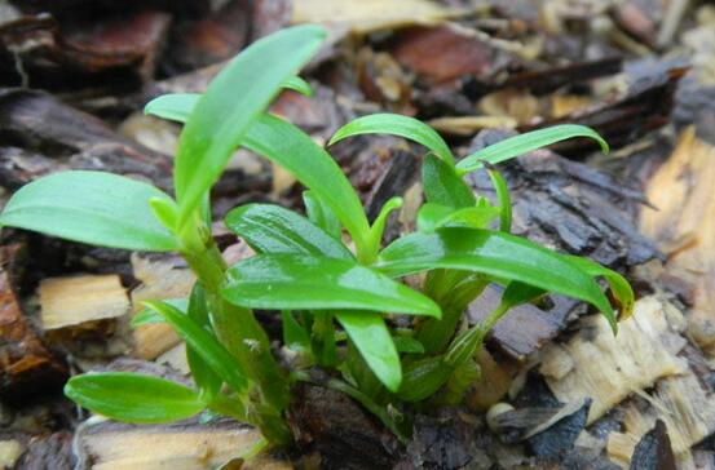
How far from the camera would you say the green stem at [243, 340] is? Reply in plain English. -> 11.5 centimeters.
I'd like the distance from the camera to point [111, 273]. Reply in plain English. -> Approximately 14.3 centimeters.
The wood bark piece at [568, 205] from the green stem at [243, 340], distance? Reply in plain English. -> My estimate is 4.8 centimeters.
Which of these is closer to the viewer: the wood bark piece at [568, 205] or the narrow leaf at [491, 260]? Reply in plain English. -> The narrow leaf is nearer.
